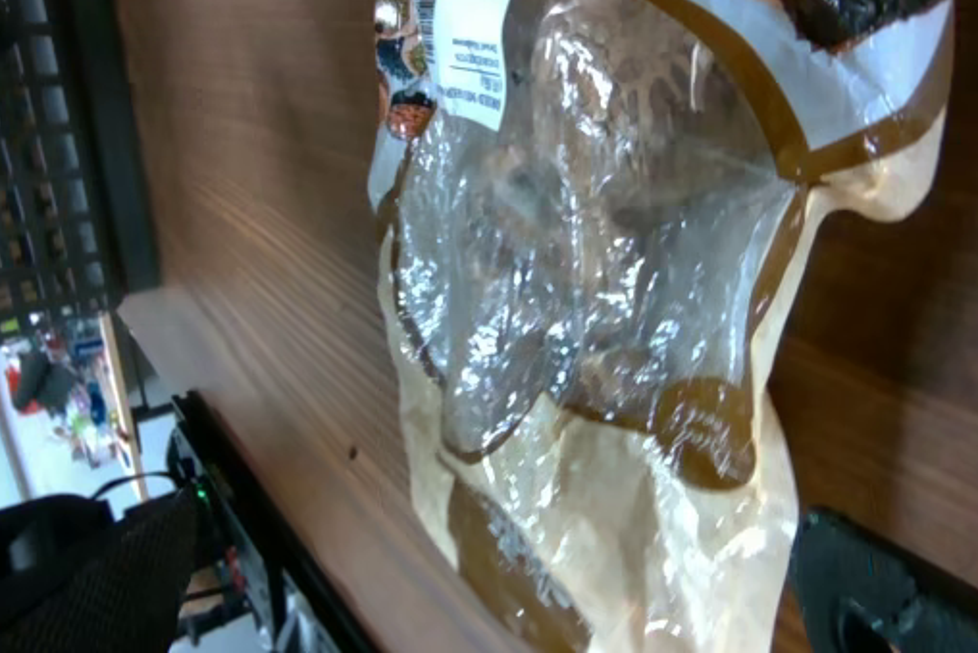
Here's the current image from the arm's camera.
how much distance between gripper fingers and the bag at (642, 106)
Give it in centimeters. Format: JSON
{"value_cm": 7.4}

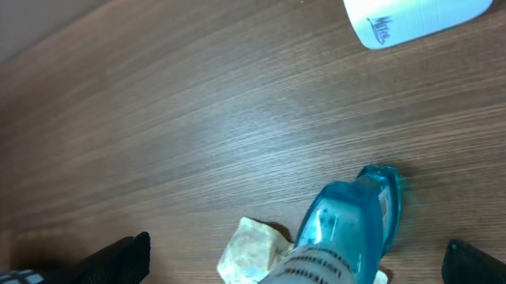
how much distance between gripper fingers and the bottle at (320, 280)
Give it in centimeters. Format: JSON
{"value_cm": 2.0}

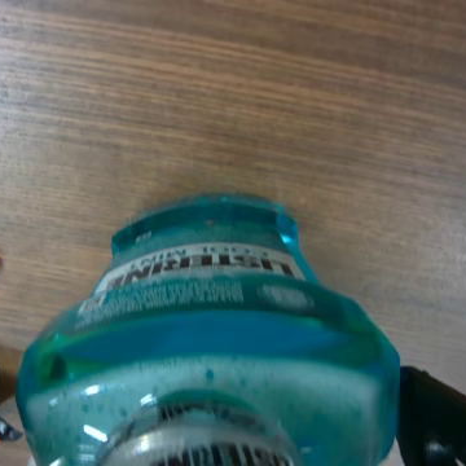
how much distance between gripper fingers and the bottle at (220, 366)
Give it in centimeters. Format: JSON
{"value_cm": 2.7}

